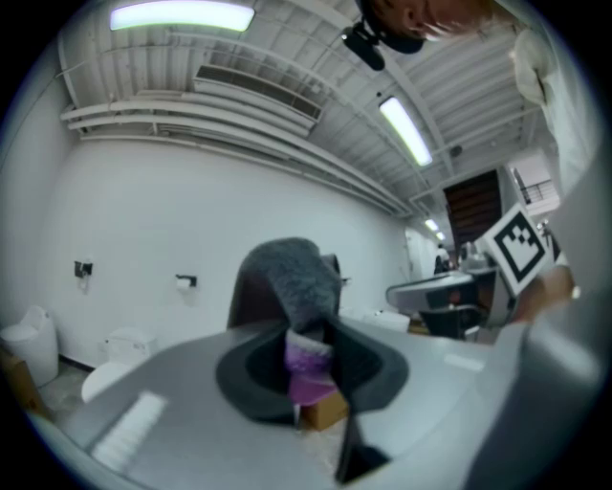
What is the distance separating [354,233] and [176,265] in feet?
7.554

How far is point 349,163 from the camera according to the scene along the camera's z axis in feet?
6.937

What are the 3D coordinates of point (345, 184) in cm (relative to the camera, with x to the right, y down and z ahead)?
(65.0, -99.7, 221.3)

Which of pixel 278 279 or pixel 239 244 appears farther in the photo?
pixel 239 244

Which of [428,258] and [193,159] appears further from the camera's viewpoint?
[428,258]

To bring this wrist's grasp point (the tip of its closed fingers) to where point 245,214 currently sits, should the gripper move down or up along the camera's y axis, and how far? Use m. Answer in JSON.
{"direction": "up", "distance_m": 0.366}

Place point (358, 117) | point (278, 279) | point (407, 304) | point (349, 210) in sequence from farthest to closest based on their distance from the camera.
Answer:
point (349, 210)
point (358, 117)
point (407, 304)
point (278, 279)

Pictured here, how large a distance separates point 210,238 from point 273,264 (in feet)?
4.561

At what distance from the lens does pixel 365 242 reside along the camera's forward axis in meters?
2.378

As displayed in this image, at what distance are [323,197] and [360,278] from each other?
1364 mm

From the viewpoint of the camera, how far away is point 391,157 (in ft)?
6.177

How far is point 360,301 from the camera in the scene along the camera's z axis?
203.0 cm

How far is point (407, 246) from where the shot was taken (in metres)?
3.444

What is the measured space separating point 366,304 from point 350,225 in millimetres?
1297

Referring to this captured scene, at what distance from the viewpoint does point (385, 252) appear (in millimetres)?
2703

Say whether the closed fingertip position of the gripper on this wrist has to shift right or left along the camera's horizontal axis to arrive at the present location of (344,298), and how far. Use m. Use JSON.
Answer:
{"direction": "right", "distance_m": 0.523}

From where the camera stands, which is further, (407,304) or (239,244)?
(239,244)

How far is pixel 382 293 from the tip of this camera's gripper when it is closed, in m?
2.770

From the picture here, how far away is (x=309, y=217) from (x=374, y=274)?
1.520m

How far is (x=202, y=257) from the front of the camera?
1.119 m

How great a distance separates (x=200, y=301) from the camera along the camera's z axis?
1.032 metres

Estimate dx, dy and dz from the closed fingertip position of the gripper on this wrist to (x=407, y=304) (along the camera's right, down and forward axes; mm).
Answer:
(96, 8, 13)

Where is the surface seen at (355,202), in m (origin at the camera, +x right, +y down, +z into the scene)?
(0.890, -0.772, 2.474)

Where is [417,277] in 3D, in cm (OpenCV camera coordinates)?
(321.6, 92.4, 351.4)

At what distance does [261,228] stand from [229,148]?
3.343 feet

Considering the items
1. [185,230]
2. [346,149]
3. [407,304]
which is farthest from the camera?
[346,149]

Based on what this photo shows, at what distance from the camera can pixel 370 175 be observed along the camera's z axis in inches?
92.41
